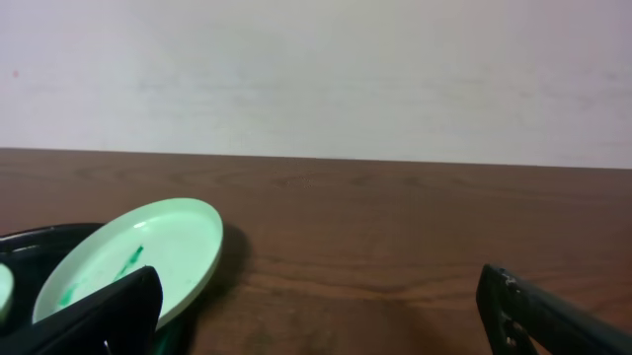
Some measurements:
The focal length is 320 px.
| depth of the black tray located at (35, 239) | 39.9 cm. |
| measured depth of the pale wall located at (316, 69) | 56.2 cm. |
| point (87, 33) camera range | 58.7 cm. |
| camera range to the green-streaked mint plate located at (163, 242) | 36.4 cm. |
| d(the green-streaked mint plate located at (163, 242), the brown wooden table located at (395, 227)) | 28.9 cm. |
